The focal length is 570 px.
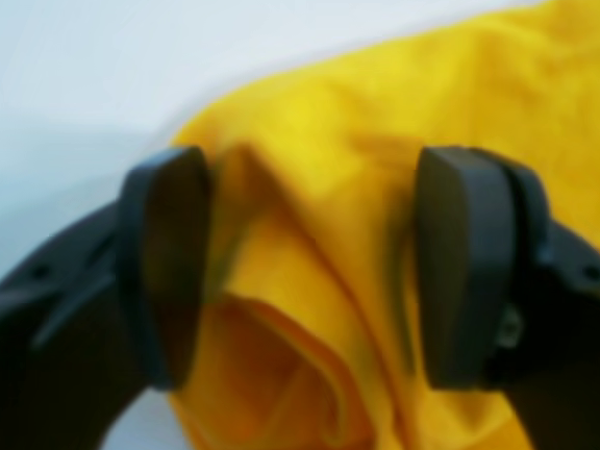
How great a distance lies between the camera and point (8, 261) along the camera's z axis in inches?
5.30

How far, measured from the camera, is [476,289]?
0.249 feet

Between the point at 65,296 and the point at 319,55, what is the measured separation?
0.08 meters

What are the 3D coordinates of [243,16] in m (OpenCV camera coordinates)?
(-0.012, -0.047, 0.126)

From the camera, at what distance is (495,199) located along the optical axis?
77 millimetres

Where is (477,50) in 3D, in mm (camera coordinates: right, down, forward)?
(35, -34, 110)

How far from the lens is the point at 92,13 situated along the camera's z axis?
12.8cm

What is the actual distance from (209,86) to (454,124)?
5.5 centimetres

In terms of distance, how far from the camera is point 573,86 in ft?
0.35

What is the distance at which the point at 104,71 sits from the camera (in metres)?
0.13

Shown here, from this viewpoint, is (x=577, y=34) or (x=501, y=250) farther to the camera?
(x=577, y=34)

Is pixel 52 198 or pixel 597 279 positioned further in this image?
pixel 52 198

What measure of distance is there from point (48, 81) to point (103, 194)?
0.092ft

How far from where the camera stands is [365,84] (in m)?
0.11

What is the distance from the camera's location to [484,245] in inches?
2.95

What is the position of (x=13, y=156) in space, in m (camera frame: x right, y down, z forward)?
(-0.065, -0.016, 0.132)

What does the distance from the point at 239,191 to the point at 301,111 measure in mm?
19

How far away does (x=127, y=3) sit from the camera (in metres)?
0.13

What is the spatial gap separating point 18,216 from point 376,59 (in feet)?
0.29

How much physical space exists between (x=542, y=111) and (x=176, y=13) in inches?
3.19
